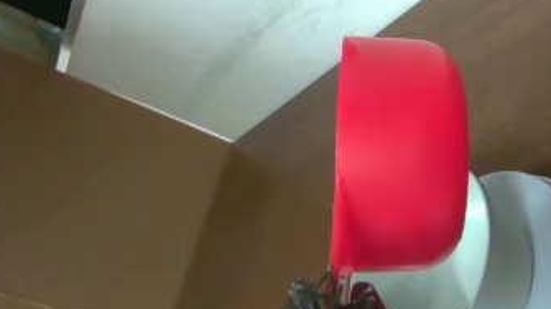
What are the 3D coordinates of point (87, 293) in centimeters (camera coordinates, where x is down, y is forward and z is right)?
(23.9, 99.5, -32.0)

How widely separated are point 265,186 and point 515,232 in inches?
23.71

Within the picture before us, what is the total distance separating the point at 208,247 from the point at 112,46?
394 mm

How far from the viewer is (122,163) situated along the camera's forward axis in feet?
3.549

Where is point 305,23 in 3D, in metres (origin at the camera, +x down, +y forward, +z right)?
(-0.184, 0.742, 0.043)

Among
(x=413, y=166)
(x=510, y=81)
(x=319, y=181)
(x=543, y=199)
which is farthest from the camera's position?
(x=319, y=181)

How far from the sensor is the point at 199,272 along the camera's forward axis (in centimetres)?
98.4

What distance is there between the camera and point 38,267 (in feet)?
3.216

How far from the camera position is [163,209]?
42.73 inches

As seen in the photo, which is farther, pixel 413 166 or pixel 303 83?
pixel 303 83

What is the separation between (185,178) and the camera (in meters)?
1.119

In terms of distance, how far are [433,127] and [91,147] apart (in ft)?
3.436

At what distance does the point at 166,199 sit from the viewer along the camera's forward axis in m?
1.092

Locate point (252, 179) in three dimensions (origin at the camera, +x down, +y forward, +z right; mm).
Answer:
(42, 936, -36)

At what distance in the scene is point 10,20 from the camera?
112.1 cm

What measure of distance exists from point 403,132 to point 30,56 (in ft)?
3.690

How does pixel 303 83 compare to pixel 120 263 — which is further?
pixel 120 263

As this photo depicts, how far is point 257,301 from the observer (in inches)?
27.62

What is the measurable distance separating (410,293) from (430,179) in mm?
273

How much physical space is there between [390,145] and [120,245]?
1005mm

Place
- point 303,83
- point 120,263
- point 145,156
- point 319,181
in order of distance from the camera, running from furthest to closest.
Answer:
point 145,156 → point 120,263 → point 303,83 → point 319,181

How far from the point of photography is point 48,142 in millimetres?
1044

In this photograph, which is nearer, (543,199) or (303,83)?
(543,199)
